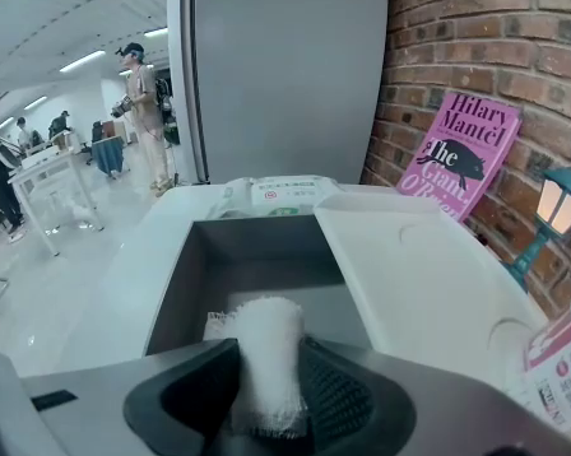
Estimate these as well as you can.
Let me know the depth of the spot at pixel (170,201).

314 mm

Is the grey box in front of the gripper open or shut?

The grey box is open.

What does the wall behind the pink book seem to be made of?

Reddish-brown bricks

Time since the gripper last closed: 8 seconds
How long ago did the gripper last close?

The gripper last closed 8 seconds ago.

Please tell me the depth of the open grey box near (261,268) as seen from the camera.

179 mm

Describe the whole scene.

A gripper holds a white roll of frayed cloth over a grey box on a white table, with a white lid-like piece beside it. A pink book and a teal lamp stand near a brick wall on the right. On the left, people are in a bright room with white tables, and one of them wears a cap.

